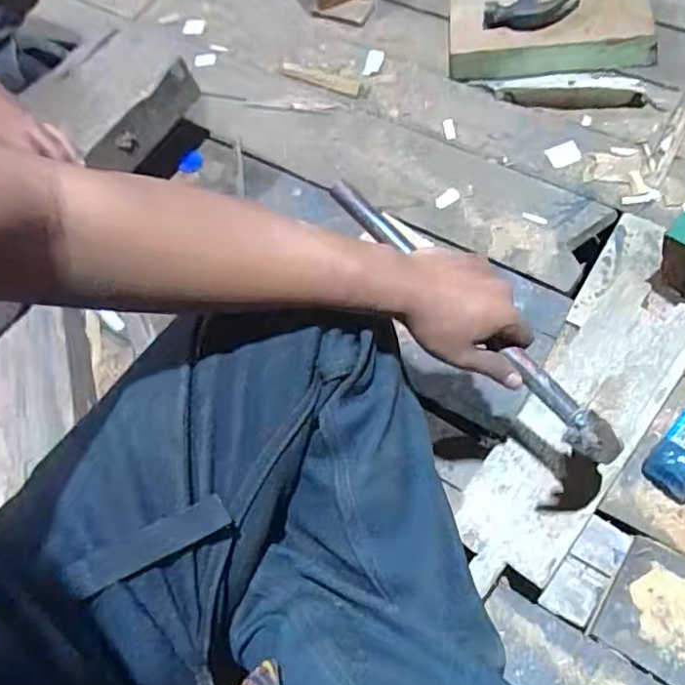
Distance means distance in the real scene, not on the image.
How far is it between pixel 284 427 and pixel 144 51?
61.1cm

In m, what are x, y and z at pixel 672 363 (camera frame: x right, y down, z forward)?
(0.339, 0.021, 0.575)

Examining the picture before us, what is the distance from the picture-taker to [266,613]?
52.3 centimetres

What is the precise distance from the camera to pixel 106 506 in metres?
0.471

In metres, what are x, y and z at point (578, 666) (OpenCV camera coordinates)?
(0.226, 0.311, 0.545)

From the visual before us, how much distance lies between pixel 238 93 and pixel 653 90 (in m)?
0.611

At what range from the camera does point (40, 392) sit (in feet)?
2.574

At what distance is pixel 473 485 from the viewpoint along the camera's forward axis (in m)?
0.582

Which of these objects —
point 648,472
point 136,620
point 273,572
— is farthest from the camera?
point 648,472

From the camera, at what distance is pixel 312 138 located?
0.904 meters

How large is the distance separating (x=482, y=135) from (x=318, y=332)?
1.678 feet

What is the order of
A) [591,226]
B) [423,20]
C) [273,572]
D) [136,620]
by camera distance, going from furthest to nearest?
[423,20] → [591,226] → [273,572] → [136,620]

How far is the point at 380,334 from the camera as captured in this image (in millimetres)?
505

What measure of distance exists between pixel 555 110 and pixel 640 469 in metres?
0.509

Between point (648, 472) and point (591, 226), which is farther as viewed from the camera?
point (591, 226)

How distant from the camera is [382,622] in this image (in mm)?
490

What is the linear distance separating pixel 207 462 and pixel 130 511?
0.059 metres

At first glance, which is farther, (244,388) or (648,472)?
(648,472)

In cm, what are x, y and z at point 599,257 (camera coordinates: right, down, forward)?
(31.3, -10.4, 70.3)

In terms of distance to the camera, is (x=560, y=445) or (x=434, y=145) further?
(x=434, y=145)

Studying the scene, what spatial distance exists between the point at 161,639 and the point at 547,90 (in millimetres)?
776

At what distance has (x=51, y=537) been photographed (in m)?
0.470

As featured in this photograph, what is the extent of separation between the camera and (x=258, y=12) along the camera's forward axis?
106.7 cm
